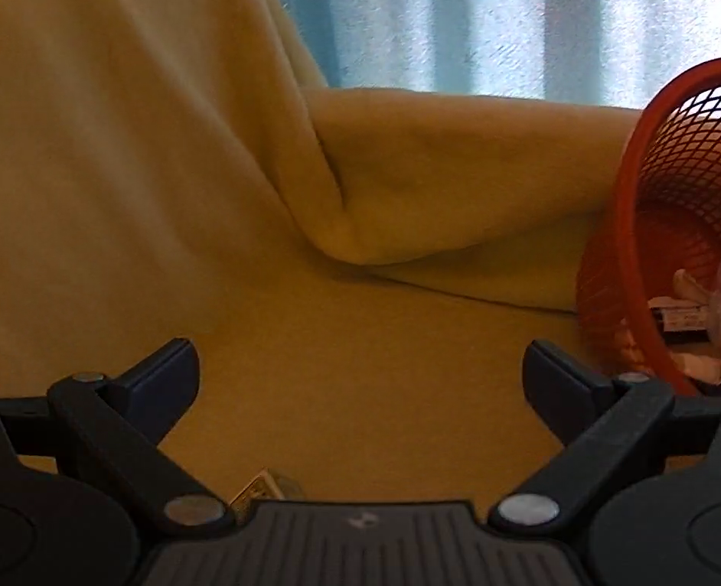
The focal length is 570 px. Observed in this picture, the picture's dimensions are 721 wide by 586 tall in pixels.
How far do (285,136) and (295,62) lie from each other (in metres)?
0.109

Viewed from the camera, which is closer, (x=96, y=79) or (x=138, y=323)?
(x=96, y=79)

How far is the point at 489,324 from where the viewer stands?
18.56 inches

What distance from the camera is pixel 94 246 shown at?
318 mm

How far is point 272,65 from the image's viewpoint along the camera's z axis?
42.4 cm

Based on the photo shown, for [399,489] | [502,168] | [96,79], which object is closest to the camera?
[96,79]

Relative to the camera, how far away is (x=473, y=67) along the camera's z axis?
19.76 inches

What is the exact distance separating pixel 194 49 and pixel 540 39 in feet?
0.970

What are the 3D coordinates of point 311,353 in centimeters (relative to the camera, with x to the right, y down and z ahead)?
(-4.0, 4.9, 46.5)

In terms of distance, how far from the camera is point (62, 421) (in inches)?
3.24

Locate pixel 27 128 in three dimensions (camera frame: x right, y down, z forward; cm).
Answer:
(-17.8, -8.1, 25.6)

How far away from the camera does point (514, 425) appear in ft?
1.271

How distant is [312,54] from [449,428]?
16.31 inches

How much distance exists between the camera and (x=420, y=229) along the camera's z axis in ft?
1.583

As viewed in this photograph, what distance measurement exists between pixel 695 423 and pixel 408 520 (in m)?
0.052

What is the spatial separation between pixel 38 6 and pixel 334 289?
0.354 metres

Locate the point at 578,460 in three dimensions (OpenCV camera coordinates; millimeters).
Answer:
(30, 24, 73)

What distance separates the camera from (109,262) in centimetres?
33.3

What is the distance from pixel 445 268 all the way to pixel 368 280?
0.076 metres

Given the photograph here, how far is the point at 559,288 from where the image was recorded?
458mm

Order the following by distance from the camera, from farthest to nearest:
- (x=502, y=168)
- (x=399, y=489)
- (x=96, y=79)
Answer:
(x=502, y=168)
(x=399, y=489)
(x=96, y=79)

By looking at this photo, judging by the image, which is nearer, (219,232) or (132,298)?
(132,298)
